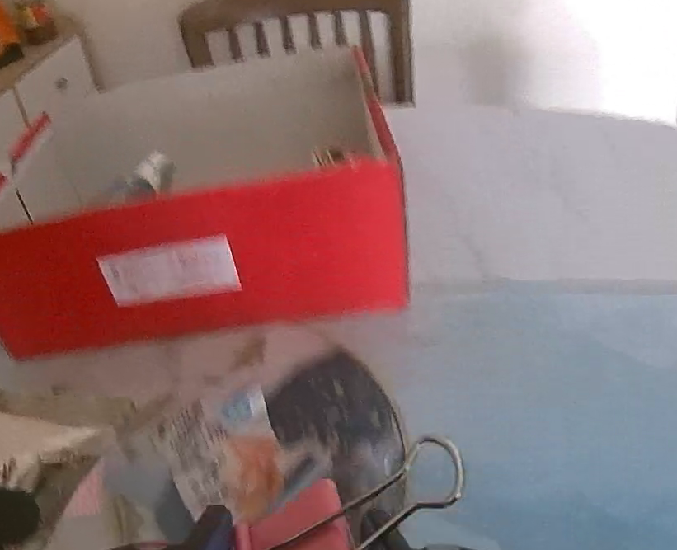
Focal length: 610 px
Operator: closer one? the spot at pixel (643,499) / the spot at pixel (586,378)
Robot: The spot at pixel (643,499)
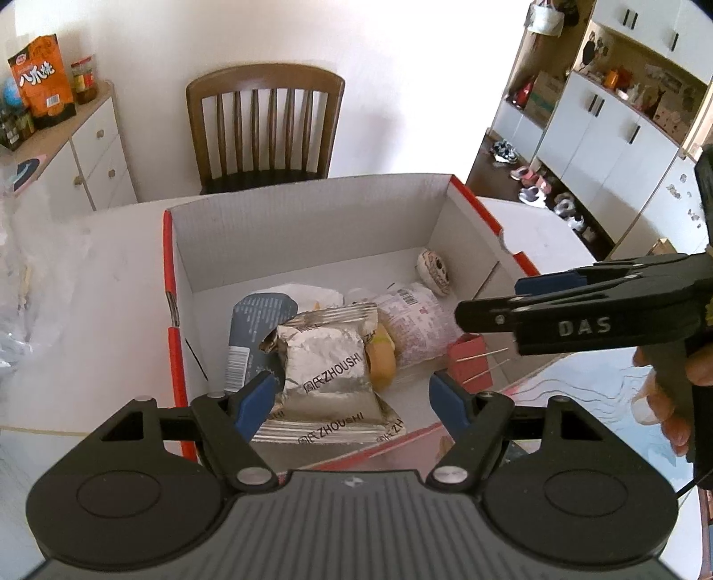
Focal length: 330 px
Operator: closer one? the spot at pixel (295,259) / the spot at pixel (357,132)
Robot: The spot at pixel (295,259)
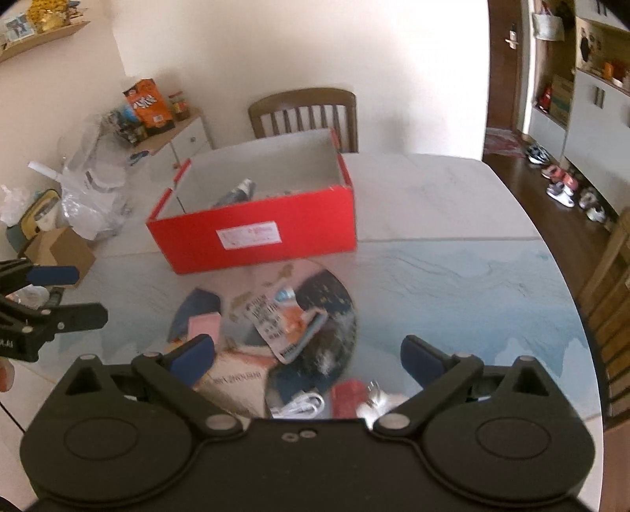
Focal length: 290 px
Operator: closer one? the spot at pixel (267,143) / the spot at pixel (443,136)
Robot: The spot at pixel (267,143)
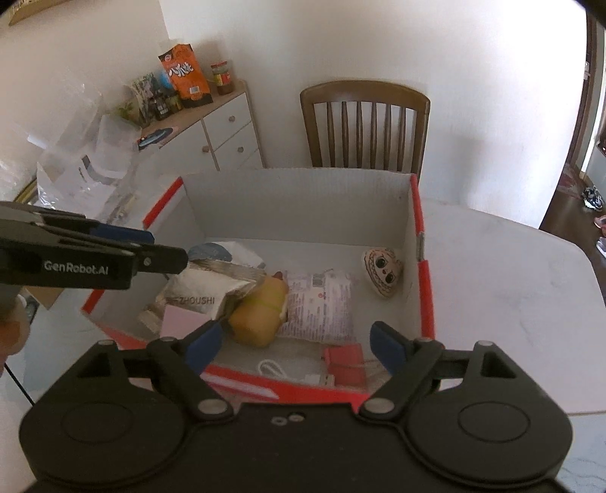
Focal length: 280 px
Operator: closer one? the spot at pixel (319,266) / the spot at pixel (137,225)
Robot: The spot at pixel (319,266)
